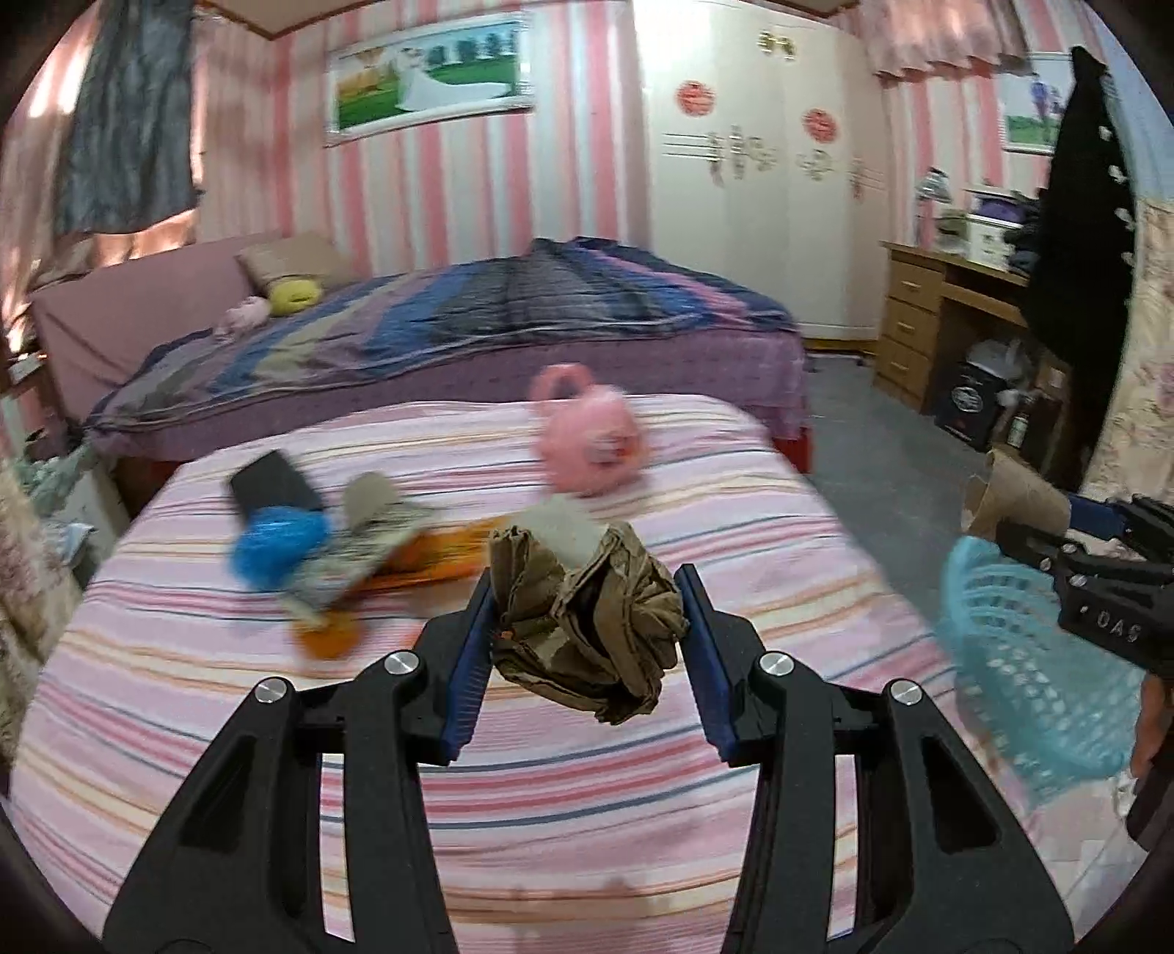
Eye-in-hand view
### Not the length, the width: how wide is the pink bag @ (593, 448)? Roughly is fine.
7 cm

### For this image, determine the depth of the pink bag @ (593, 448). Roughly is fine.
33 cm

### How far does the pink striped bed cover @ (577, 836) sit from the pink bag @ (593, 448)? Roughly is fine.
25 cm

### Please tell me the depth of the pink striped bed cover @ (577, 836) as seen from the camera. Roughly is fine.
14 cm

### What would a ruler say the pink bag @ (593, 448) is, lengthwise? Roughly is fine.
10 cm

